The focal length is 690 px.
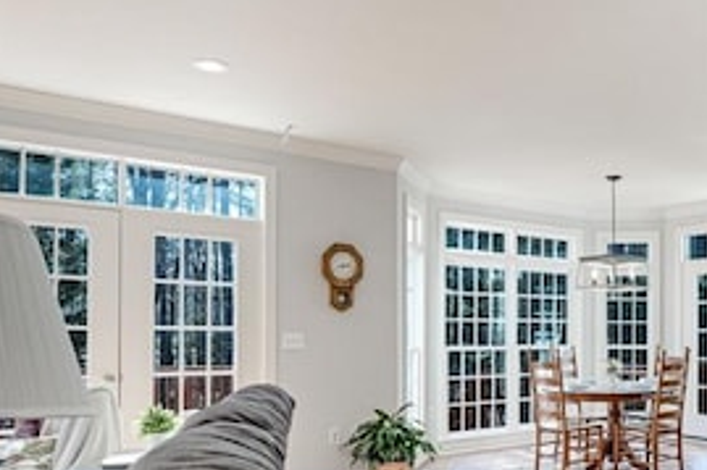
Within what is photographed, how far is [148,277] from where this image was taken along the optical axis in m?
4.97

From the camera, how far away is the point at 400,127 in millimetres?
4973

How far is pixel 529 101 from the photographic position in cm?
425

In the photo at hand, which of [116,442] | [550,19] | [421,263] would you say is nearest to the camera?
[550,19]

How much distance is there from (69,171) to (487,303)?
156 inches

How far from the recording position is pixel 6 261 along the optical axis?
3.22 ft

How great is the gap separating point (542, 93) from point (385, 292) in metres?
2.20

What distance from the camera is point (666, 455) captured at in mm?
5597

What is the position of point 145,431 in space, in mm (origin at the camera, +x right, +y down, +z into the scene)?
(-1108, 1129, 4041)

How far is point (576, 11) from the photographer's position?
3051 mm

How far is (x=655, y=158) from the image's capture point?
213 inches

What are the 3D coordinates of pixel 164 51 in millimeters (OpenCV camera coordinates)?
(-876, -877, 3919)

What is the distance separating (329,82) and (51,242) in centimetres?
201

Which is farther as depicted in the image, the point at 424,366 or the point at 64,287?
the point at 424,366

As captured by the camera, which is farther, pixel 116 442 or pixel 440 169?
pixel 440 169

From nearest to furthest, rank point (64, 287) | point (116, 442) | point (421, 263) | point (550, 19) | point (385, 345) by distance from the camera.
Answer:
point (550, 19), point (116, 442), point (64, 287), point (385, 345), point (421, 263)

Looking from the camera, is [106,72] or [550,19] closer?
[550,19]

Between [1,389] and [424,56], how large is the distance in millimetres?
3096

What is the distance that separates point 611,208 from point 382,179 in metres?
3.10

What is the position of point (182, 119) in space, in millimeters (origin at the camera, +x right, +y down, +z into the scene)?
(-1046, -713, 5083)

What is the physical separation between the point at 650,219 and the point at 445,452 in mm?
3584

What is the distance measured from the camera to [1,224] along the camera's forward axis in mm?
1008

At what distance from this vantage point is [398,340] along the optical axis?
566cm
